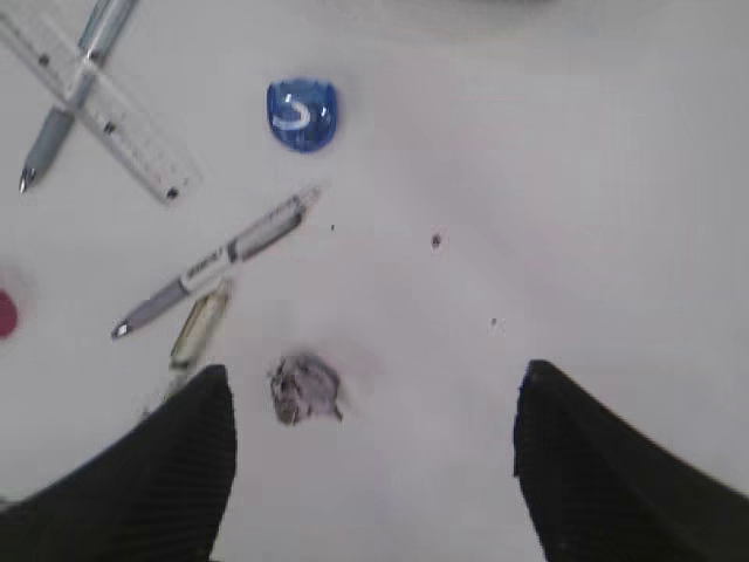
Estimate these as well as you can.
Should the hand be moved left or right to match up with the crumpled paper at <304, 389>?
Left, that's it.
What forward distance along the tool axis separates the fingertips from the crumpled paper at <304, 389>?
The crumpled paper at <304, 389>: 15.8 cm.
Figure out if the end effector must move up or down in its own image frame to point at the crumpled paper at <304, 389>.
Shift down.
